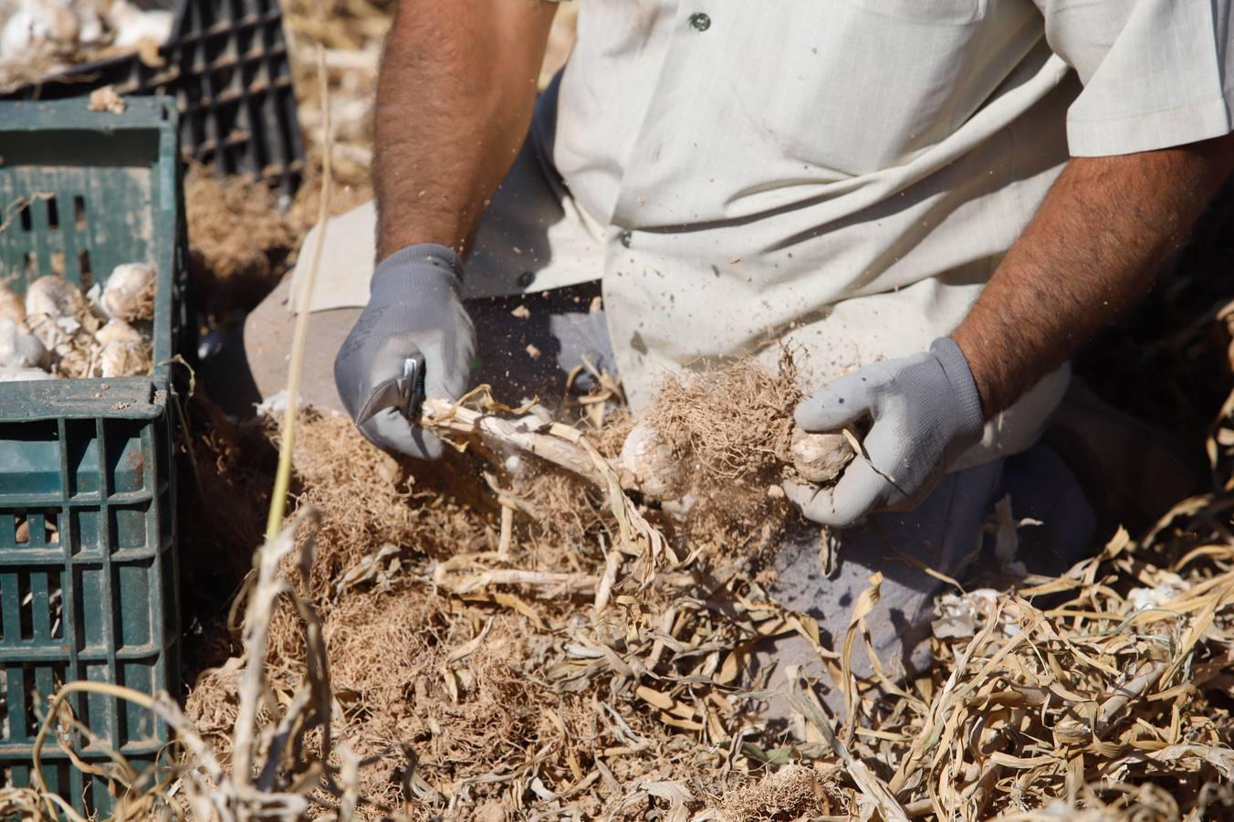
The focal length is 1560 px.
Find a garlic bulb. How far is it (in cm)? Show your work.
Location: (653, 464)
Endpoints: (631, 429), (677, 498)
Span in pixels = √((677 - 631)² + (498 - 429)²) = 83 px
Real span ≈ 5.6 cm
Distance from the camera = focal length × real span / span in pixels = 1560 × 5.6 / 83 = 105.3 cm
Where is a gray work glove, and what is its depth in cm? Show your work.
Location: (403, 331)
Endpoints: (384, 447), (431, 245)
Span in pixels = √((431 - 384)² + (447 - 245)²) = 207 px
Real span ≈ 15.1 cm
Distance from the camera = focal length × real span / span in pixels = 1560 × 15.1 / 207 = 113.8 cm
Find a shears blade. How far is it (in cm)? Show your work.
Location: (398, 393)
Endpoints: (358, 425), (423, 371)
Span in pixels = √((423 - 358)² + (425 - 371)²) = 85 px
Real span ≈ 5.9 cm
Distance from the camera = focal length × real span / span in pixels = 1560 × 5.9 / 85 = 108.3 cm
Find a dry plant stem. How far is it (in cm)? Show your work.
Location: (302, 316)
Endpoints: (273, 538), (321, 49)
Span in pixels = √((321 - 273)² + (538 - 49)²) = 491 px
Real span ≈ 26.8 cm
Distance from the camera = focal length × real span / span in pixels = 1560 × 26.8 / 491 = 85.1 cm
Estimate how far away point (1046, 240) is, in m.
1.072
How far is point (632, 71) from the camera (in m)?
1.171
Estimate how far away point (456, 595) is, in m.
1.144
